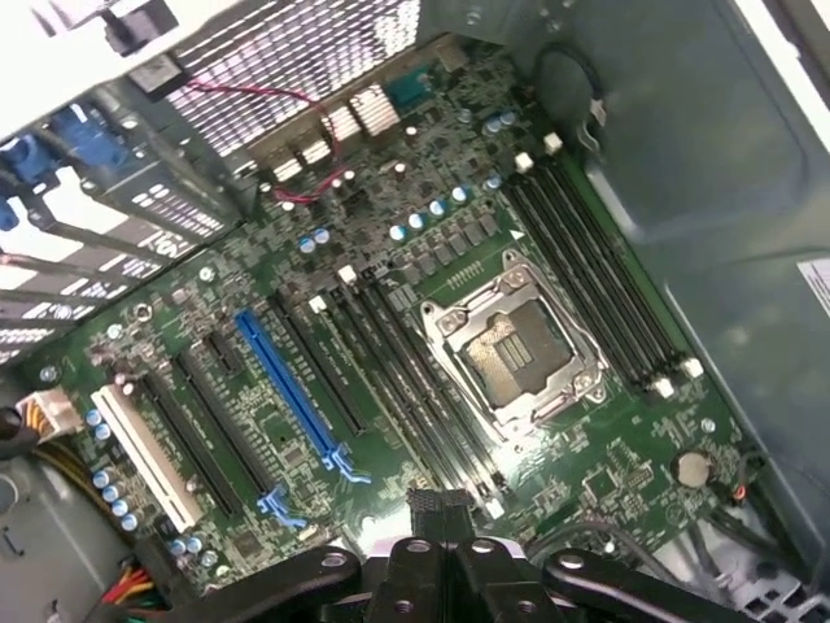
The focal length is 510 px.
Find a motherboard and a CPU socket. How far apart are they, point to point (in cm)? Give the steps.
Motherboard: pixel (448, 323), depth ≈ 28.8 cm
CPU socket: pixel (523, 360), depth ≈ 29.5 cm
Gap across the image ≈ 4.9 cm
Depth gap = 29.5 − 28.8 = 0.7 cm
Distance = √(gap across the image² + depth gap²) = √(4.9² + 0.7²) = 4.9 cm
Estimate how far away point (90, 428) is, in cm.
27.8
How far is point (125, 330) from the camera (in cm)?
28.2
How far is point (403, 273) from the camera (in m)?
0.286
